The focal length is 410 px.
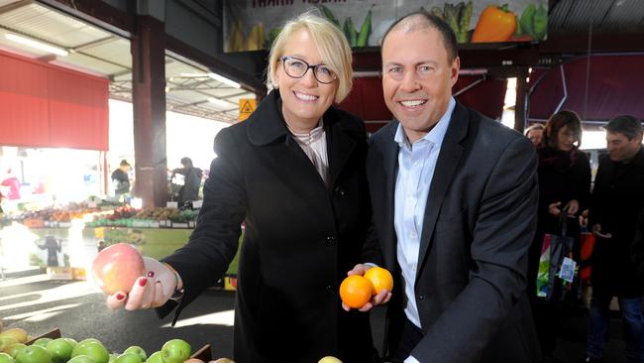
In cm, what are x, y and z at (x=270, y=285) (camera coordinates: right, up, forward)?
(-19, -38, 150)

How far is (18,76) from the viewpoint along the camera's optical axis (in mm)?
7906

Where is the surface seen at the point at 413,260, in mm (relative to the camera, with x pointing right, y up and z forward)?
(302, -260, 1349)

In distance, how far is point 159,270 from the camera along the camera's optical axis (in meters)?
1.02

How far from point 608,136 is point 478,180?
2557mm

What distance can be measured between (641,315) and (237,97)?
13.0 m

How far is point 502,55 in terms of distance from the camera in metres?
7.52

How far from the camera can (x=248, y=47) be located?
6.96 meters

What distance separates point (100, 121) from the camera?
34.4 feet

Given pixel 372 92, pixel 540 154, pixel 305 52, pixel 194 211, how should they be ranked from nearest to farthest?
pixel 305 52 → pixel 540 154 → pixel 194 211 → pixel 372 92

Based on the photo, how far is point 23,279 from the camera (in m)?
5.79

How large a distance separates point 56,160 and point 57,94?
21.1 feet

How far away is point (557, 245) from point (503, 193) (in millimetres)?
2613

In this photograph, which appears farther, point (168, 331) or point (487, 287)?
point (168, 331)

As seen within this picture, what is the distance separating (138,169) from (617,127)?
212 inches

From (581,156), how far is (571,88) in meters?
6.26

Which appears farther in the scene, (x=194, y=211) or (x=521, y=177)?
(x=194, y=211)

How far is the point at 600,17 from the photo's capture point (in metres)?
7.48

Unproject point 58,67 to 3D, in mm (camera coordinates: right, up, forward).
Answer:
(-5680, 2450, 8828)

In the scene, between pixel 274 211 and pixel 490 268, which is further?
pixel 274 211

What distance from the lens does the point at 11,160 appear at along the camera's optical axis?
32.9ft

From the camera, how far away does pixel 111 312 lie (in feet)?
14.6

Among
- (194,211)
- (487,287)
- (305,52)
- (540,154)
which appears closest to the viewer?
(487,287)
